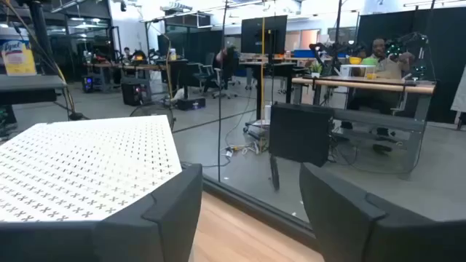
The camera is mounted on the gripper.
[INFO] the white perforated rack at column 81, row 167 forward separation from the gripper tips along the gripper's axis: 12.4 centimeters.
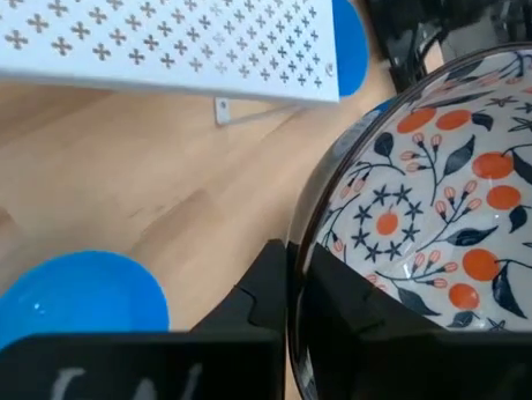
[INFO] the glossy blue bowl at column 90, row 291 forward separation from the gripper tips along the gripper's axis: 14.5 centimeters.
